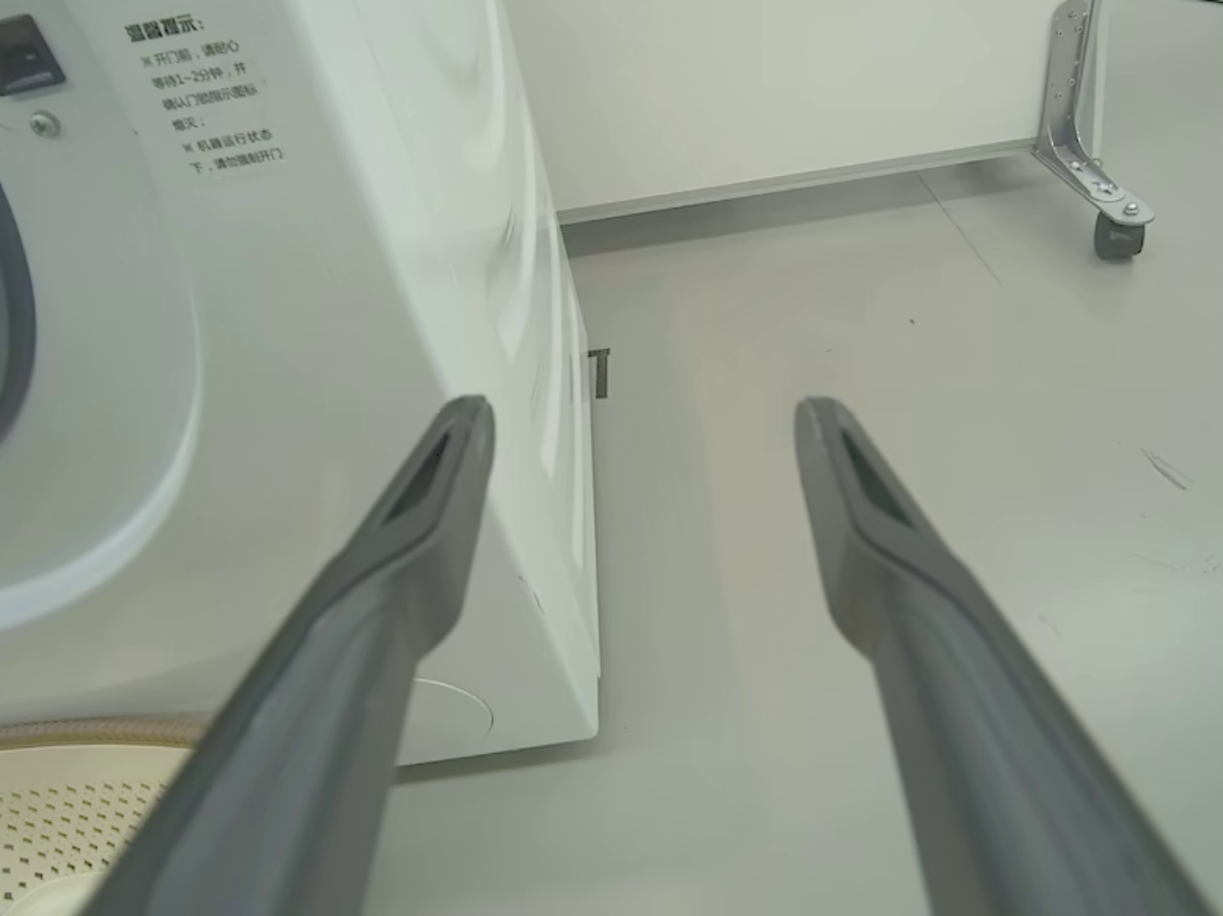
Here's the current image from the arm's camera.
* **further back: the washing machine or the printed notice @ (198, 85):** the washing machine
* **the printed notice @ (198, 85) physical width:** 3.7 cm
